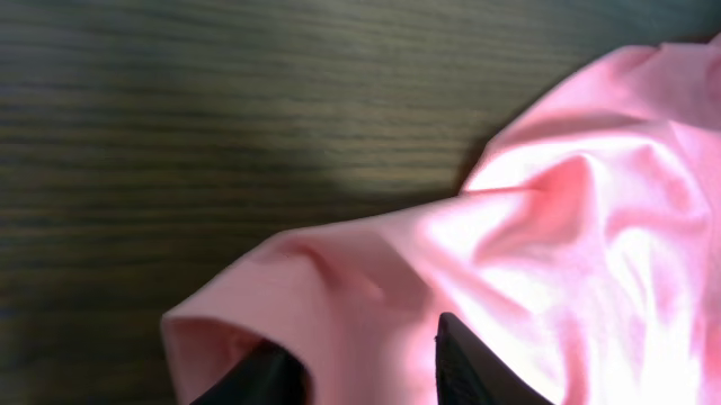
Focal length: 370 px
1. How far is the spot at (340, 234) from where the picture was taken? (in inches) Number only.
4.3
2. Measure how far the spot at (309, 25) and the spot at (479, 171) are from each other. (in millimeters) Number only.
83
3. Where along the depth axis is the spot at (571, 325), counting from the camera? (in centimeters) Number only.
12.5
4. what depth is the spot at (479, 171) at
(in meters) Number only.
0.138
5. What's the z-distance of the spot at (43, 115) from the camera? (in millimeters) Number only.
96
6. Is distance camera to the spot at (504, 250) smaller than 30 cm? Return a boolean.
True
